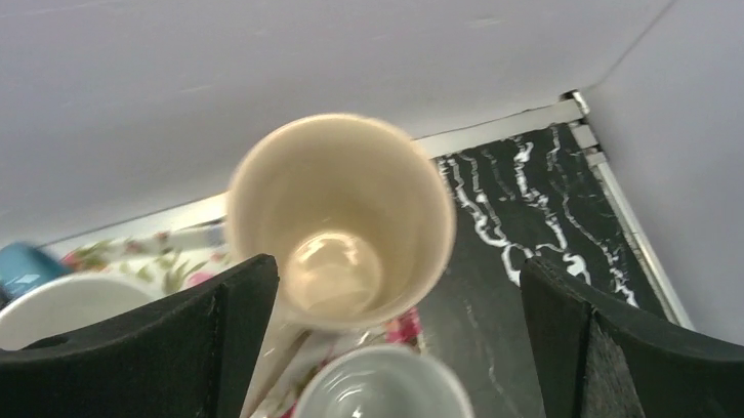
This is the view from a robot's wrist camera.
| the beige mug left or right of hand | left |
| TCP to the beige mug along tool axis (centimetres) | 8 |
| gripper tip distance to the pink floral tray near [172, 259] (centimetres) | 21 |
